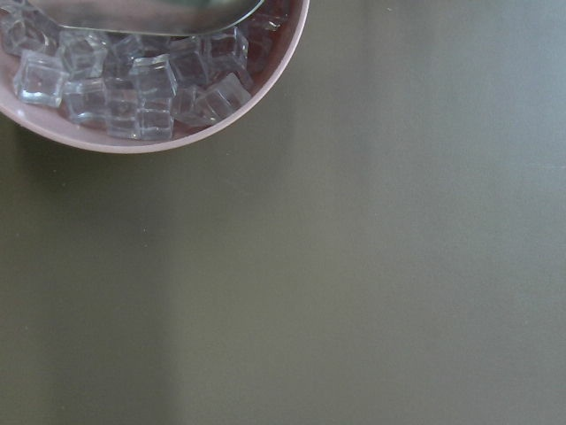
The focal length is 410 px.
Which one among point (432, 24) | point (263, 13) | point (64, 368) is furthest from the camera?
point (432, 24)

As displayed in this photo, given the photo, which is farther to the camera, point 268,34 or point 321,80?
point 321,80

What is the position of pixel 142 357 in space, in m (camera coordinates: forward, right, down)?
(0.308, -0.106, 0.110)

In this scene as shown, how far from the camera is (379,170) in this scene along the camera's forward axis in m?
0.33

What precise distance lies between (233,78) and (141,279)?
164 millimetres

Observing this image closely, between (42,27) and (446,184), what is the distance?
0.997ft

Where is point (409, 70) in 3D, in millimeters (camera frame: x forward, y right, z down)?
(331, 101, -114)

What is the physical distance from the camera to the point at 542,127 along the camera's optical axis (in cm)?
34.4

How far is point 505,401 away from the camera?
0.34 meters

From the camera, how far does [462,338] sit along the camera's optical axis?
1.103ft

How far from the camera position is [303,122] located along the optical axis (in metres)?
0.32

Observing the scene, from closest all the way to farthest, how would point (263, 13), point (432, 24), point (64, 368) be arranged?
point (263, 13), point (64, 368), point (432, 24)

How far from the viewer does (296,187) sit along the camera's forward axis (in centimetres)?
32.1

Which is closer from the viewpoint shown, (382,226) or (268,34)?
(268,34)

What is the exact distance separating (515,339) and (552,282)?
58 millimetres

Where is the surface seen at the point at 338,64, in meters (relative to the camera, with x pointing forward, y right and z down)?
(0.324, 0.043, -0.116)

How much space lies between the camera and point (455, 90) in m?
0.34

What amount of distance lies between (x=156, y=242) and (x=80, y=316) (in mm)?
78

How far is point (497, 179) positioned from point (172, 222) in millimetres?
266

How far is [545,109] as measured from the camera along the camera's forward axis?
1.129ft

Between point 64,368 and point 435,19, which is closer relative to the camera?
point 64,368

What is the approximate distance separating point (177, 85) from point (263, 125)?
0.08 meters

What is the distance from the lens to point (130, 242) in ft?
1.01
